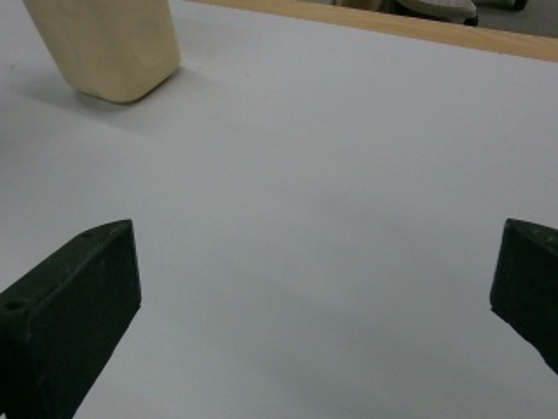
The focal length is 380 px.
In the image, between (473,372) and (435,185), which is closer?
(473,372)

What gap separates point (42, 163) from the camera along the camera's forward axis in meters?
0.268

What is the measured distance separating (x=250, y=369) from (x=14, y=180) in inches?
8.32

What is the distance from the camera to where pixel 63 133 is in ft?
0.954

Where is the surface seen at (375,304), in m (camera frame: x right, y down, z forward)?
(0.047, 0.046, 0.182)

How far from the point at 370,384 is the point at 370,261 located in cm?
6.2

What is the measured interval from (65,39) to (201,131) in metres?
0.118

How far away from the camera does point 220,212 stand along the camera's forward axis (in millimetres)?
227

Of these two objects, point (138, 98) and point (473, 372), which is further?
point (138, 98)

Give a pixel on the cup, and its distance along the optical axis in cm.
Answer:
(107, 44), 26.7 cm

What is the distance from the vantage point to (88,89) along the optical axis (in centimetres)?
30.9

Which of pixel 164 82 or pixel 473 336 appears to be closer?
pixel 473 336

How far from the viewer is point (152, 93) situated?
0.321 m

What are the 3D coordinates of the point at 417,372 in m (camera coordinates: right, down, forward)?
(0.059, 0.069, 0.161)

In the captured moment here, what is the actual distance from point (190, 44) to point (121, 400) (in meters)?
0.329

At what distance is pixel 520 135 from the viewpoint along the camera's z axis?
25.7cm

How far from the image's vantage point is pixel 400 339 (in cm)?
17.0

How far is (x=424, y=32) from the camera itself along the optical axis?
403mm
